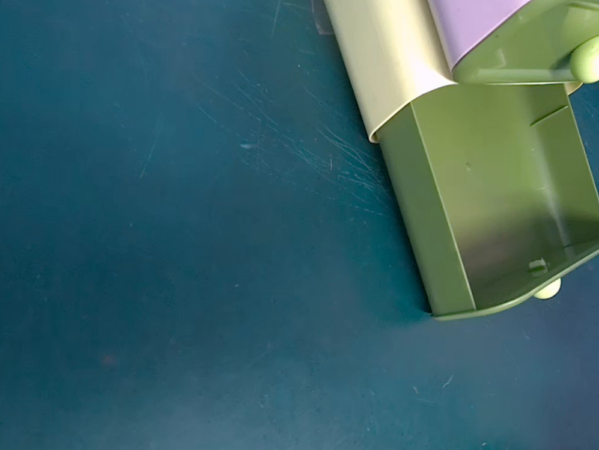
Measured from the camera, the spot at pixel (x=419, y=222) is 24.6cm away.
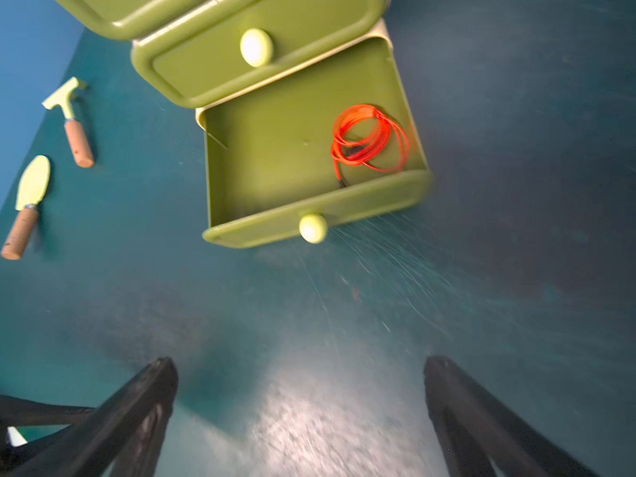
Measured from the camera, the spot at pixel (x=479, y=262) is 23.5cm away.
